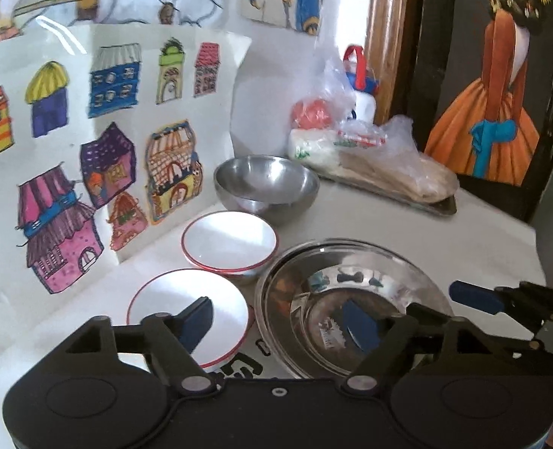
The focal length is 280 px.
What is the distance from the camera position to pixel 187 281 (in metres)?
0.220

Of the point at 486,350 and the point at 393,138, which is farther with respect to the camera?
the point at 393,138

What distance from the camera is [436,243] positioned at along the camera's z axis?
0.345 m

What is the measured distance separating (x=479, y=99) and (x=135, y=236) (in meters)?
1.032

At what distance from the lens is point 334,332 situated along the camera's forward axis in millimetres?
217

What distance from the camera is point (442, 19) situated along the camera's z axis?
0.553m

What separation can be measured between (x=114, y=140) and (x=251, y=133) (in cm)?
22.7

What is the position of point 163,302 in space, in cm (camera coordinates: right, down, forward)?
(-9.1, 6.3, 20.9)

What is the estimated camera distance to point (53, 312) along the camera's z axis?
0.198 m

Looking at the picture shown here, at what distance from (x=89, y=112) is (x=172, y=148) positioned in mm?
113

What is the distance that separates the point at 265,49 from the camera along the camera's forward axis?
354 mm

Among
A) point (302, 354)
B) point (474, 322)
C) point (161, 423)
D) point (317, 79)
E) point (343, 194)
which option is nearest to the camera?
point (161, 423)

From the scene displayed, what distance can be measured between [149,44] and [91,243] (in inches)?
7.83

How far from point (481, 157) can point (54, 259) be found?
118.5 cm

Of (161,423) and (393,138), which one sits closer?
(161,423)

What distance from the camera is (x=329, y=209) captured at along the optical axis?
394 millimetres

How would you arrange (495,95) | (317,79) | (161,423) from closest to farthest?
(161,423)
(317,79)
(495,95)

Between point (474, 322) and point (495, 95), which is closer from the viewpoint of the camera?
point (474, 322)

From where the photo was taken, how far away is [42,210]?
174 millimetres

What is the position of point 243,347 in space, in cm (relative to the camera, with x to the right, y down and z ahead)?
(-2.6, 9.8, 20.9)

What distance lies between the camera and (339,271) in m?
0.260

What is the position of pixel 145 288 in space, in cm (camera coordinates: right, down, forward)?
(-10.3, 5.0, 20.1)

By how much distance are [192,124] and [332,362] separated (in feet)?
0.925
